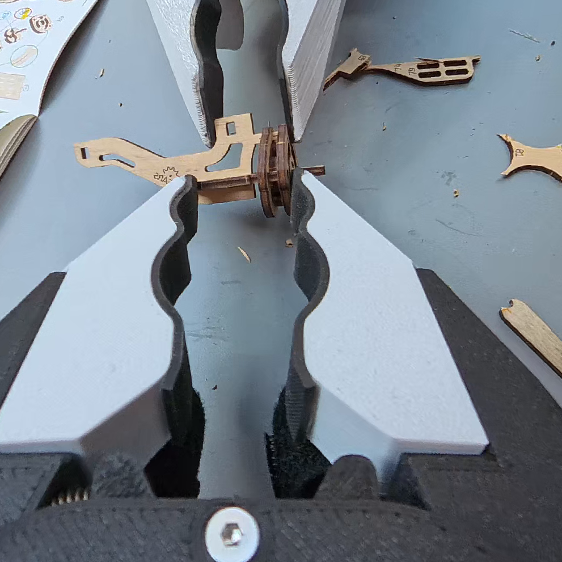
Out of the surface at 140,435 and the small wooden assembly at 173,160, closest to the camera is the surface at 140,435.
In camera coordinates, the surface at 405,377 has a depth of 3.0 inches.
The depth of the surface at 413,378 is 3.0 inches.
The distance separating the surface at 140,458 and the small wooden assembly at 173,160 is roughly 4.1 inches.
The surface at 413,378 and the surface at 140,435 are 1.7 inches apart.
